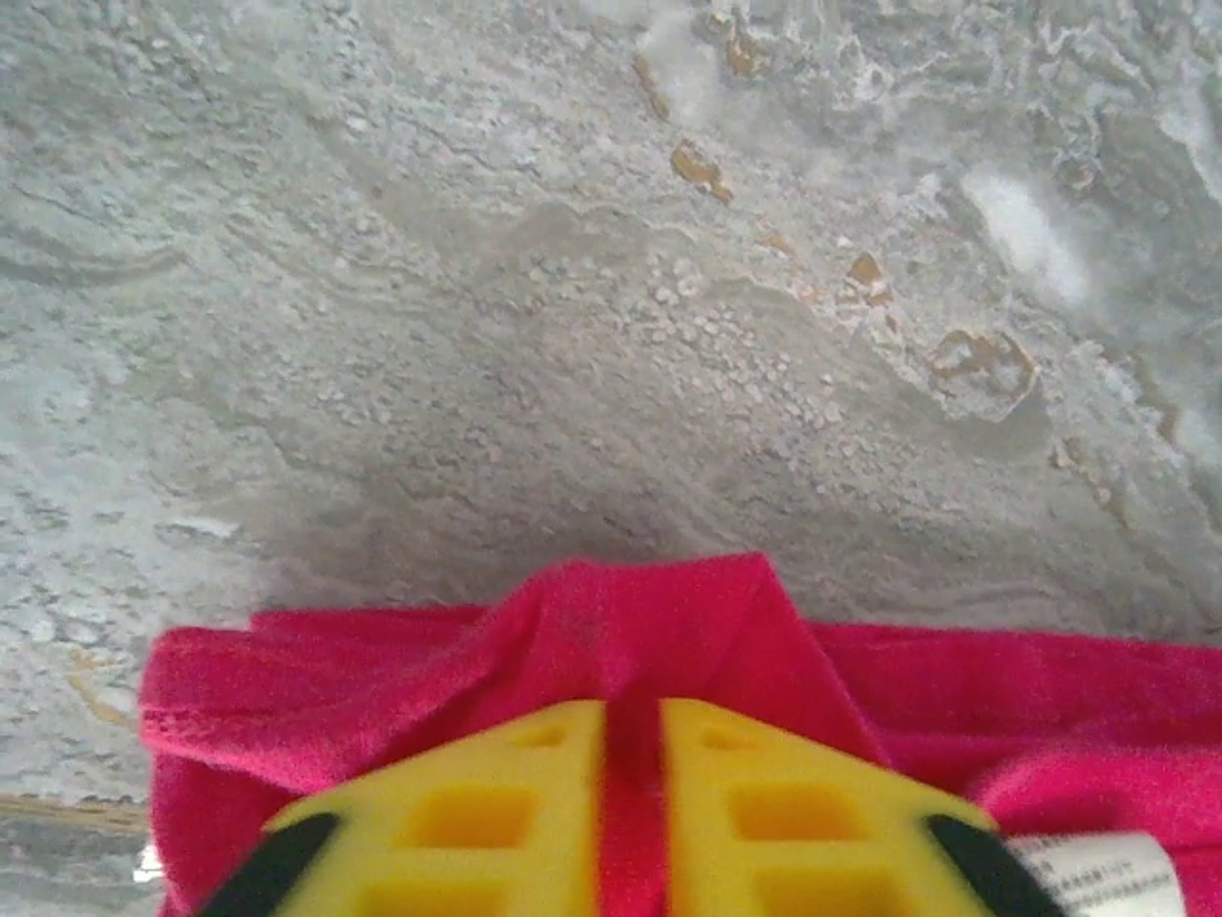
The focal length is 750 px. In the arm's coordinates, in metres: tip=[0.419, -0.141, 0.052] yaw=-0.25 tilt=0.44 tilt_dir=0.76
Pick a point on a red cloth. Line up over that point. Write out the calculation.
Red cloth: pixel (1066, 734)
Spot straight below the gripper: (583, 654)
Offset right in the image ≈ 0.071 m
Offset up in the image ≈ -0.010 m
Image right, in the arm's axes = (cos(yaw), sin(yaw)) = (cos(-0.25), sin(-0.25)) = (0.969, -0.247)
Image up, in the arm's axes = (-sin(yaw), cos(yaw)) = (0.247, 0.969)
Move = offset right × image right + offset up × image up = 0.071 × (0.969, -0.247) + (-0.010) × (0.247, 0.969) = (0.066, -0.027) m
Goal = tip + move = (0.419, -0.141) + (0.066, -0.027) = (0.485, -0.168) m
Length of the move = √(0.066² + (-0.027)²) = 0.071 m
Lined up before moving (within 0.02 m)? 0.071 ≥ 0.02, so no
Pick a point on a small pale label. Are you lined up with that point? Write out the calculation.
Small pale label: pixel (1096, 874)
Spot straight below the gripper: (583, 654)
Offset right in the image ≈ 0.063 m
Offset up in the image ≈ -0.022 m
Image right, in the arm's axes = (cos(yaw), sin(yaw)) = (cos(-0.25), sin(-0.25)) = (0.969, -0.247)
Image up, in the arm's axes = (-sin(yaw), cos(yaw)) = (0.247, 0.969)
Move = offset right × image right + offset up × image up = 0.063 × (0.969, -0.247) + (-0.022) × (0.247, 0.969) = (0.056, -0.037) m
Goal = tip + move = (0.419, -0.141) + (0.056, -0.037) = (0.475, -0.178) m
Length of the move = √(0.056² + (-0.037)²) = 0.067 m
Lined up (within 0.02 m)? 0.067 ≥ 0.02, so no
